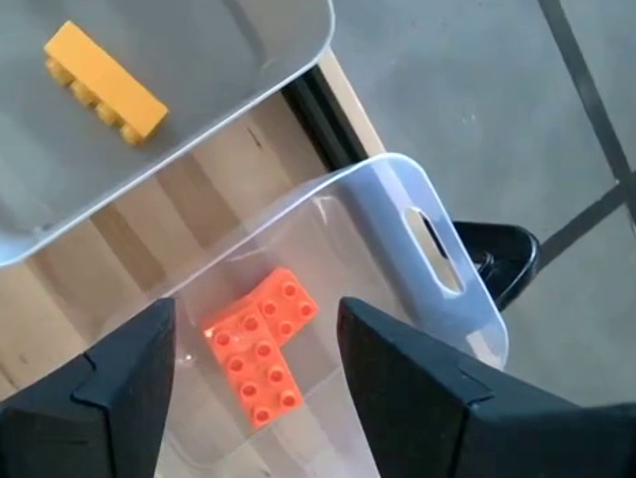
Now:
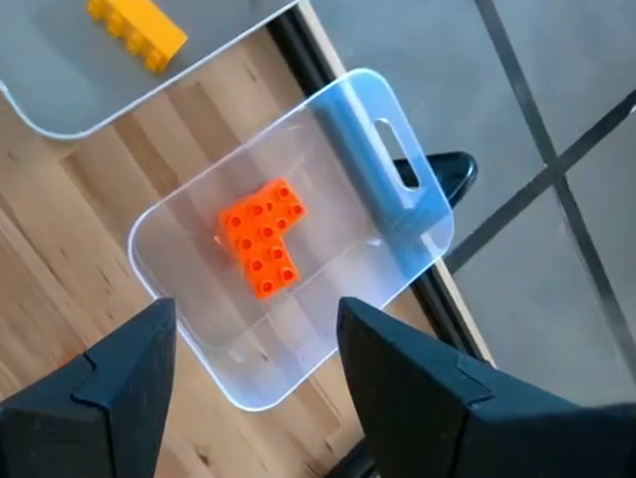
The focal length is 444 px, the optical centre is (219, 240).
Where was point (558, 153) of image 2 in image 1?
[632, 168]
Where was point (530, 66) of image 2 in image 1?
[602, 71]
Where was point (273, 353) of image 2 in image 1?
[277, 467]
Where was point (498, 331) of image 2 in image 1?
[555, 364]
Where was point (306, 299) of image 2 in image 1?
[319, 405]
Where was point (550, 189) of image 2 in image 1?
[622, 208]
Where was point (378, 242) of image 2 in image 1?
hidden
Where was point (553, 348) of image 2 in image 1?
[621, 386]
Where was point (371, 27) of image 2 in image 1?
[419, 34]
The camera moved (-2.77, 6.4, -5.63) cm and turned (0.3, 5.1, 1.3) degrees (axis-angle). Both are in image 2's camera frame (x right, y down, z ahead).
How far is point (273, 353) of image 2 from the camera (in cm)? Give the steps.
Match in image 1: (277, 467)
Lens distortion: small
With the camera's turn undone = (277, 467) rotated by (-0.3, -5.1, -1.3) degrees = (242, 467)
Shift in y = 467 - 353 = 114 px
Pixels from centre = 467 - 240 = 227 px
Depth = (focal length · move down - pixels from centre · move ahead) / shift = (444 · 6.4 - 227 · (-5.63)) / 114 = (2841.6 - (-1278.01)) / 114 = 4119.61 / 114 = 36.1 cm
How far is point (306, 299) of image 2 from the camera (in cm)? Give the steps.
Match in image 1: (319, 405)
Lens distortion: small
With the camera's turn undone = (319, 405) rotated by (-0.3, -5.1, -1.3) degrees = (282, 403)
Shift in y = 403 - 299 = 104 px
Pixels from centre = 403 - 240 = 163 px
Depth = (focal length · move down - pixels from centre · move ahead) / shift = (444 · 6.4 - 163 · (-5.63)) / 104 = (2841.6 - (-917.69)) / 104 = 3759.29 / 104 = 36.1 cm
